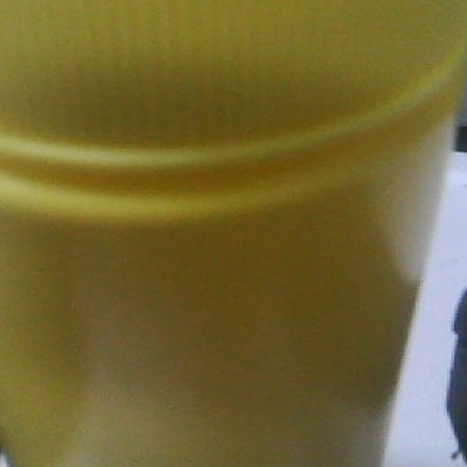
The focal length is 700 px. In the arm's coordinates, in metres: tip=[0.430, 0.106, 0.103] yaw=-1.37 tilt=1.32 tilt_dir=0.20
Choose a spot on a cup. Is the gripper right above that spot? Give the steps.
Cup: at (168, 80)
Spot straight below the gripper: (221, 373)
Error right in the picture ≈ -0.004 m
Error up in the picture ≈ -0.010 m, after correcting for the viewing angle (in raw pixels, the point is above the landing spot)
Picture right, in the arm's axes = (cos(yaw), sin(yaw)) = (cos(-1.37), sin(-1.37)) = (0.199, -0.980)
Picture up, in the arm's axes = (-sin(yaw), cos(yaw)) = (0.980, 0.199)
Move = error right * picture right + error up * picture up = -0.004 * (0.199, -0.980) + (-0.010) * (0.980, 0.199) = (-0.011, 0.002) m
New position = tip + move = (0.430, 0.106) + (-0.011, 0.002) = (0.419, 0.108) m
Length of the move = sqrt((-0.011)^2 + 0.002^2) = 0.011 m
Lined up (within 0.02 m)? 0.011 < 0.02, so yes
